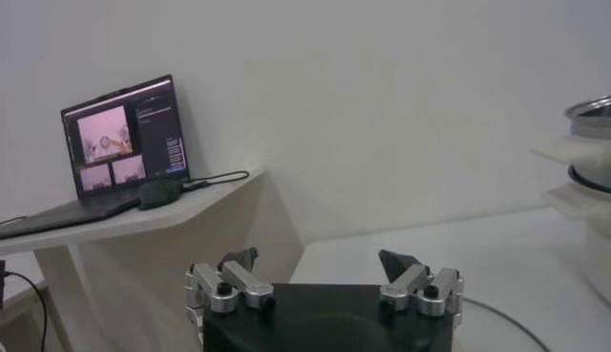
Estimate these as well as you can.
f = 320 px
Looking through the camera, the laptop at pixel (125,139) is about 77.7 centimetres away.
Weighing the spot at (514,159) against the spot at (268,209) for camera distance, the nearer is the spot at (514,159).
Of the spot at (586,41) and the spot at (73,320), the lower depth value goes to the spot at (586,41).
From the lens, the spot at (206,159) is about 77.9 centimetres away.
